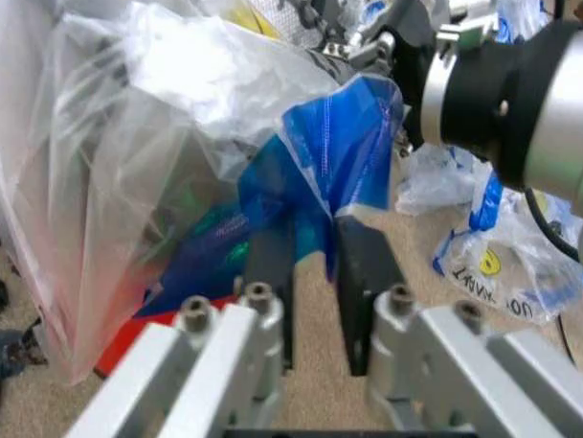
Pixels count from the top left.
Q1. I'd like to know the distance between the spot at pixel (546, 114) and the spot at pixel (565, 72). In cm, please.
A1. ~1.7 centimeters

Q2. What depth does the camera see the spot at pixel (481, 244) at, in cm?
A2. Its depth is about 68.4 centimeters.

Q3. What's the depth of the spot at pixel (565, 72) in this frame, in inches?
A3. I'd estimate 6.2 inches.

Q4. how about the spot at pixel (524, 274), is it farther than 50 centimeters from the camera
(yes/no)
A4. Yes

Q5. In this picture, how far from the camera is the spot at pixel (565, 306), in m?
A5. 0.720 meters from the camera.

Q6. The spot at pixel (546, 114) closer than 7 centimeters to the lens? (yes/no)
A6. No

